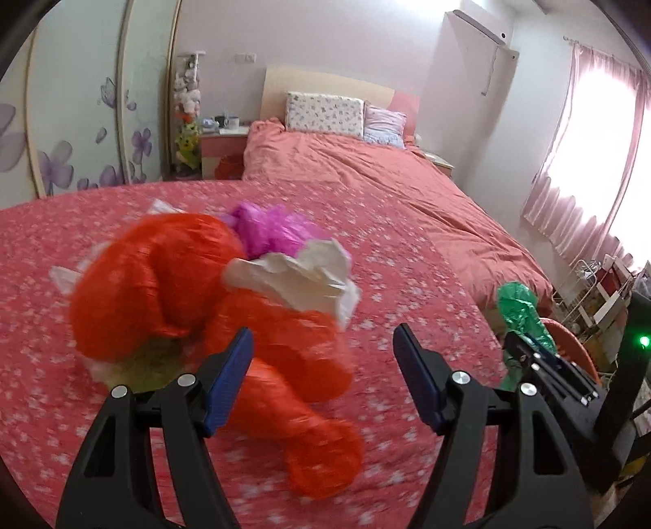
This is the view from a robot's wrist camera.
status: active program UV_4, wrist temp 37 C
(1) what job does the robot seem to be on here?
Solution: It looks like it's picking up or sorting crumpled plastic bags.
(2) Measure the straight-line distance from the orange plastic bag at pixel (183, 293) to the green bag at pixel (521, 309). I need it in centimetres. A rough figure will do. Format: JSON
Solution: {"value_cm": 30}
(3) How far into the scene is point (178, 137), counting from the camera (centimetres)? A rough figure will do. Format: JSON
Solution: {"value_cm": 172}
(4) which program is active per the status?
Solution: UV_4
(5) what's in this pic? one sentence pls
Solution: A bedroom seen from a robot's view, with crumpled plastic bags on a red patterned surface, black gripper jaws in front and a pink bed behind.
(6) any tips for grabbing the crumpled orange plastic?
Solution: Pinch a bunched-up fold gently, since thin plastic can slip or tear.
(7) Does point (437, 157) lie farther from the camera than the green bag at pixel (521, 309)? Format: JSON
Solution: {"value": true}
